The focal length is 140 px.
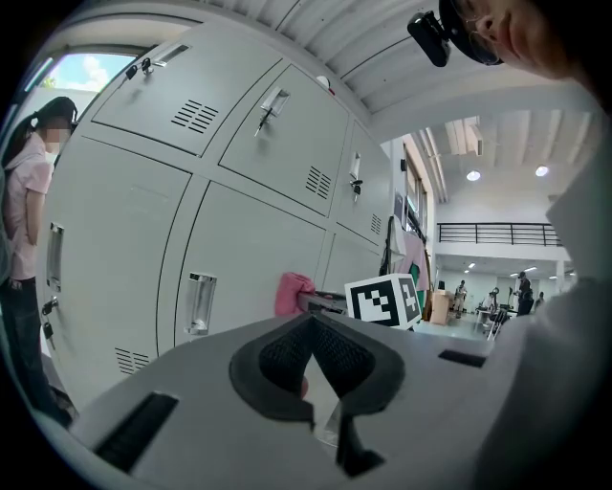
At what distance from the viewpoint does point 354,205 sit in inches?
16.32

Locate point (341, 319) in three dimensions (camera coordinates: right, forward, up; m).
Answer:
(0.025, 0.098, -0.056)

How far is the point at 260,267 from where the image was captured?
0.253 metres

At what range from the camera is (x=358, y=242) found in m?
0.431

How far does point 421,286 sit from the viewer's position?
954mm

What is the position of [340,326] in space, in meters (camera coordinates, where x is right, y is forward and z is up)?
(0.022, 0.086, -0.055)

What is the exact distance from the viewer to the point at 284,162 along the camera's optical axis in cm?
27.4

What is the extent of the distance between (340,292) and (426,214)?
5888 mm

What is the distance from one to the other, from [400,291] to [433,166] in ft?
18.914

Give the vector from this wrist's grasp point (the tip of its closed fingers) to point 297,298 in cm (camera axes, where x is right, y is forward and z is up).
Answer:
(-2.7, 15.4, -5.1)

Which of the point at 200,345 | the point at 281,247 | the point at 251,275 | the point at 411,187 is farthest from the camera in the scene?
the point at 411,187

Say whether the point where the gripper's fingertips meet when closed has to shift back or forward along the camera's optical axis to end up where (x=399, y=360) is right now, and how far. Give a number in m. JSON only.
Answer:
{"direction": "back", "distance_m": 0.062}

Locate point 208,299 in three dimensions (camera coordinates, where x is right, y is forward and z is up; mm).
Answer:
(-161, 200, -91)

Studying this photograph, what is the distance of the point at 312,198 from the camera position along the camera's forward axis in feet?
1.049

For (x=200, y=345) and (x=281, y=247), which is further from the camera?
(x=281, y=247)

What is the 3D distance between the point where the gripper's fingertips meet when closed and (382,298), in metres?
0.084

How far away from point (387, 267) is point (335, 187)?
0.934 m

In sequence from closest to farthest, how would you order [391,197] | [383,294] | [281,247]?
[383,294]
[281,247]
[391,197]

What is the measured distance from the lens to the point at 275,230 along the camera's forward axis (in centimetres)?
26.9

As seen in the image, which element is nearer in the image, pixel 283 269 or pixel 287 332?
pixel 287 332

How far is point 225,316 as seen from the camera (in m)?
0.215

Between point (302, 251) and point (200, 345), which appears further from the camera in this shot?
point (302, 251)

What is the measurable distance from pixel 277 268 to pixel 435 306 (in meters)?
4.657

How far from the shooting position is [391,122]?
102.5 centimetres

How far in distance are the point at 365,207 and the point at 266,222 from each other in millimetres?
344

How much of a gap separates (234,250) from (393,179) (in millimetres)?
2088

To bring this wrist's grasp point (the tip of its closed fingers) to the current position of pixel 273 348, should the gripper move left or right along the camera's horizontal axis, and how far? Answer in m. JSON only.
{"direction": "left", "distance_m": 0.026}
